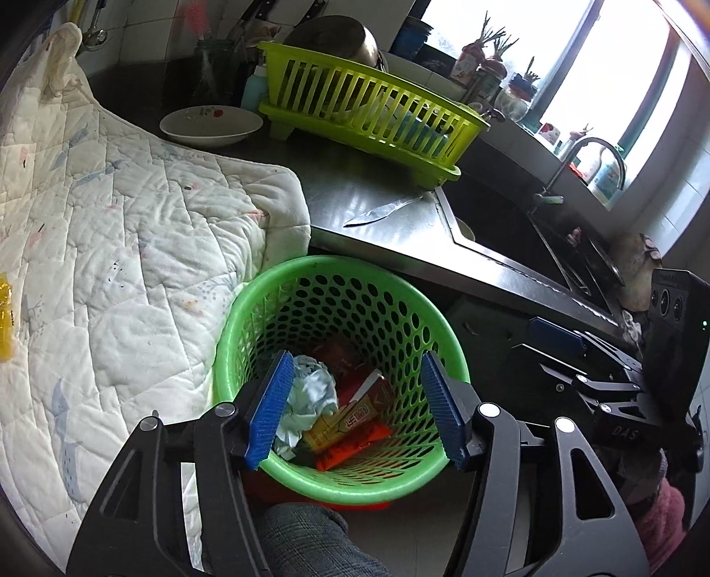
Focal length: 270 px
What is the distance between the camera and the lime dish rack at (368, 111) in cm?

38.8 cm

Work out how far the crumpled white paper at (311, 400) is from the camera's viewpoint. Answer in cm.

29.0 cm

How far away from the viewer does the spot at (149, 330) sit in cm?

15.6 cm

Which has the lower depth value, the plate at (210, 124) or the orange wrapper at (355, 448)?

The orange wrapper

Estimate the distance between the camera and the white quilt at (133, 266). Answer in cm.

17.6 cm

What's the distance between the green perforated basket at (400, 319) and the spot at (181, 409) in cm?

28.6 cm

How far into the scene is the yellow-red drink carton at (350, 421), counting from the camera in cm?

32.8 cm

